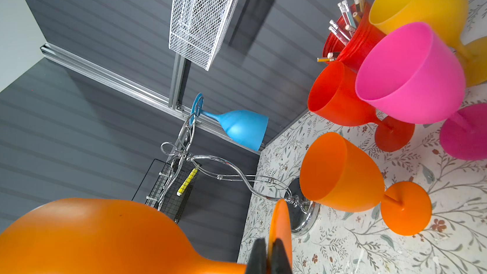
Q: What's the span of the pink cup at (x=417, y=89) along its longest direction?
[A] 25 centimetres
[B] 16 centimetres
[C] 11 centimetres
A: [C]
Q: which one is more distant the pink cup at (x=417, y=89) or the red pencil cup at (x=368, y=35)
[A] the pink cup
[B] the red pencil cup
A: [B]
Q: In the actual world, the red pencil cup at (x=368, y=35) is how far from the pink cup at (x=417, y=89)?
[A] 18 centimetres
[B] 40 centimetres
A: [A]
